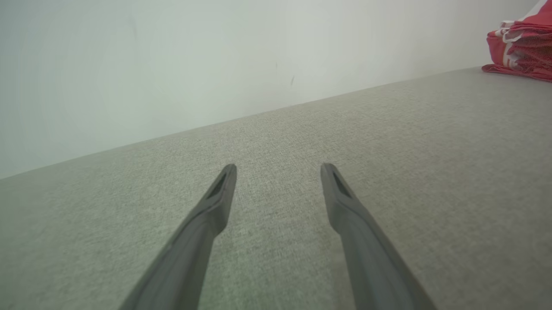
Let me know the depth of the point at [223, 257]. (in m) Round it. About 0.11 m from the camera.
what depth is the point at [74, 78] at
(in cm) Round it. It's 35 cm away.
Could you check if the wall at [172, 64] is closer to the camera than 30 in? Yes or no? Yes
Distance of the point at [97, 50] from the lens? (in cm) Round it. Close to 34 cm.
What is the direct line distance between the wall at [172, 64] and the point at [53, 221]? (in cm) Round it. Close to 33 cm.
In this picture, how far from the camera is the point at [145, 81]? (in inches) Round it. It's about 15 in away.
